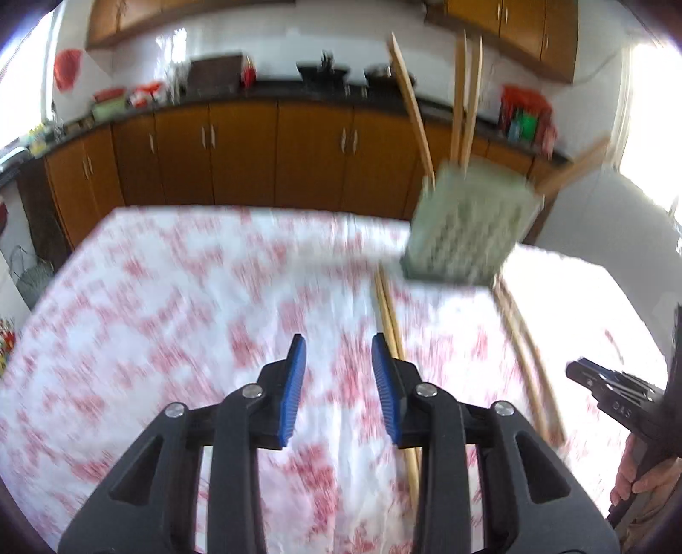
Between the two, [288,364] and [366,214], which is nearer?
[288,364]

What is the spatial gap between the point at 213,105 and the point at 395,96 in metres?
1.023

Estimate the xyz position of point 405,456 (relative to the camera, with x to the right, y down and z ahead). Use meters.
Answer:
(0.048, 0.130, 0.154)

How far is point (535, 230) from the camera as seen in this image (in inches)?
61.02

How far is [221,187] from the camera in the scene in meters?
1.350

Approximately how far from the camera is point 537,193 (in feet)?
0.694

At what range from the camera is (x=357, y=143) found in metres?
1.225

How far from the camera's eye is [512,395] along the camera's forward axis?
0.643ft

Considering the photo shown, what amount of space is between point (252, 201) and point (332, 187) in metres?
0.472

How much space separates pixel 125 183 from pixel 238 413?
1.955 m

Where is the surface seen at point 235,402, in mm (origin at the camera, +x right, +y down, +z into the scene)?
(-31, 37, 67)

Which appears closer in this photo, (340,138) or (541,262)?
(541,262)

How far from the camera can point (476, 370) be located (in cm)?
21.8

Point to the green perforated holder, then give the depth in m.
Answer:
(465, 226), 0.244 m

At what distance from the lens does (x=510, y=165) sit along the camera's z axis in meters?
1.246

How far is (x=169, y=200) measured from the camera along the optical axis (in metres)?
1.367

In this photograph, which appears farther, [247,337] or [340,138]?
[340,138]

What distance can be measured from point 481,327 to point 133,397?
0.350 m
